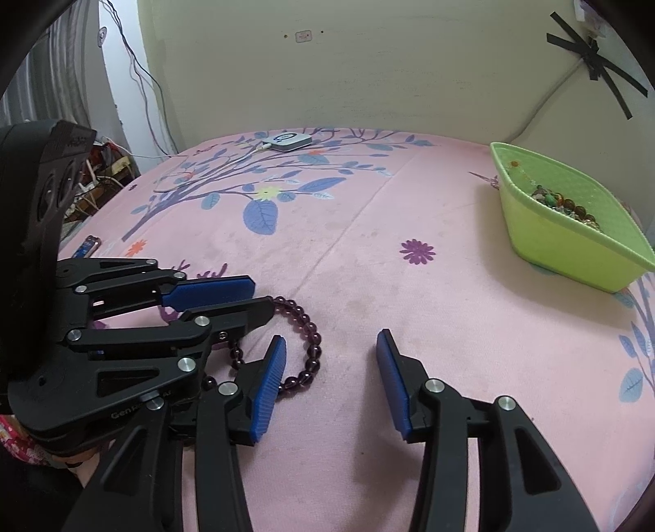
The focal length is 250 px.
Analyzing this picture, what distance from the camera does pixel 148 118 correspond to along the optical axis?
0.525 meters

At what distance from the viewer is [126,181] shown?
0.570m

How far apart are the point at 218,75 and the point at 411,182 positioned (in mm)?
549

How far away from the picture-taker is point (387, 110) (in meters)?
0.366

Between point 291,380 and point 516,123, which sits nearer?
point 291,380

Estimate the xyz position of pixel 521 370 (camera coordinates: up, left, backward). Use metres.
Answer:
(-0.050, -0.105, -0.100)

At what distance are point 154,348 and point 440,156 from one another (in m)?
0.390

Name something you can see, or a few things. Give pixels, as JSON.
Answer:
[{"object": "green basket", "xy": [553, 250]}]

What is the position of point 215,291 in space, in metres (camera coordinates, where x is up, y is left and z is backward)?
(-0.008, 0.067, -0.138)

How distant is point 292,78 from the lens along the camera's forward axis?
0.379 m

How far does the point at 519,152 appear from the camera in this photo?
7.94 inches

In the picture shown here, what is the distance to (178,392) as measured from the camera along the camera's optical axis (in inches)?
2.70

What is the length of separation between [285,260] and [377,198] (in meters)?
0.111

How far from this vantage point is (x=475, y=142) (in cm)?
32.9

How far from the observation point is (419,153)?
32.1cm

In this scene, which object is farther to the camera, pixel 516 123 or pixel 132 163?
pixel 132 163

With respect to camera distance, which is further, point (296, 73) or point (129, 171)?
point (129, 171)

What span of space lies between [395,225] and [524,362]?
141 millimetres
